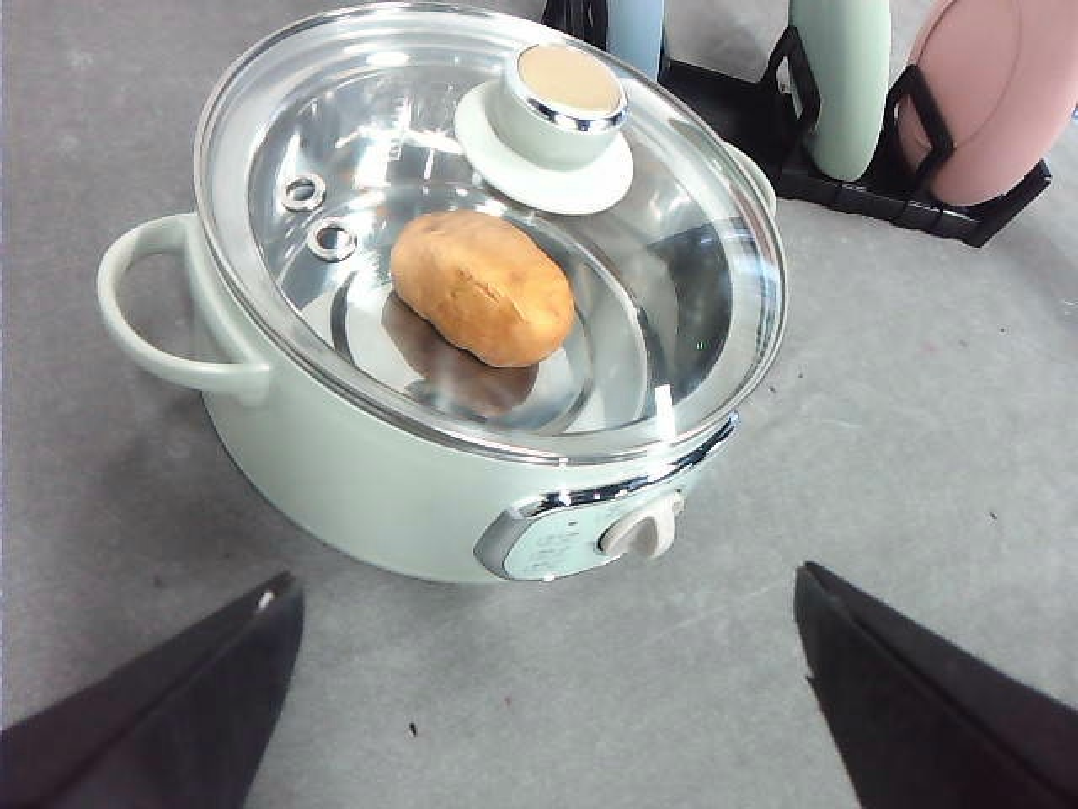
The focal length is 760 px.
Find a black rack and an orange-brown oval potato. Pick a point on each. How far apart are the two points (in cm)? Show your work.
Black rack: pixel (753, 113), depth: about 65.9 cm
Orange-brown oval potato: pixel (469, 270), depth: about 34.2 cm
Offset in the image plane: about 28.0 cm
Depth offset = 65.9 - 34.2 = 31.7 cm
Distance = sqrt(offset in the image plane^2 + depth offset^2) = sqrt(28.0^2 + 31.7^2) = 42.3 cm
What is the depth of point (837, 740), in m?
0.113
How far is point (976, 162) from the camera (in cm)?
60.1
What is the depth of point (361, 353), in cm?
36.7
